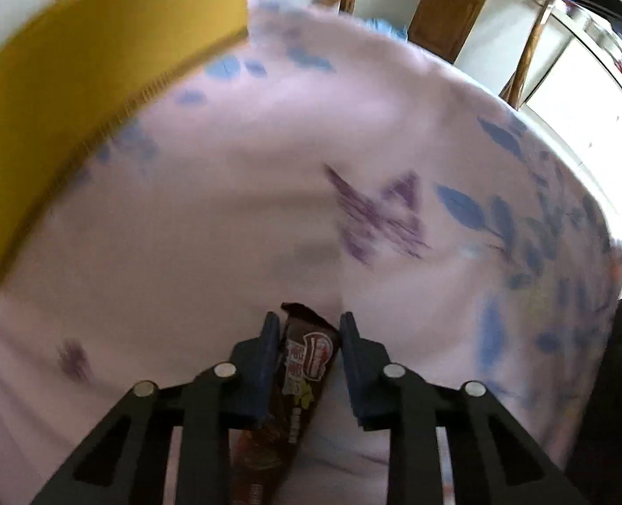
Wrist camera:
Hey, which is nearer the camera, the spot at pixel [351, 445] or the spot at pixel [352, 37]? the spot at pixel [351, 445]
Checking: how far is the spot at pixel [300, 420] from my camera right now? around 93 mm
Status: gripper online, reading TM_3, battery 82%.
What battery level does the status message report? The status message reports a battery level of 82%.
how far away is the spot at pixel [363, 26] from the camera in this shot around 215 mm
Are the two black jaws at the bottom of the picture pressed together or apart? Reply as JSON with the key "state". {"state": "apart"}
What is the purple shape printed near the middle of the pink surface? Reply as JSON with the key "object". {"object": "butterfly"}
The brown chocolate bar at [297, 376] vs the spot at pixel [149, 393]: is the first one nearer the camera? no
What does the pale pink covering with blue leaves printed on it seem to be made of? Fabric or cloth
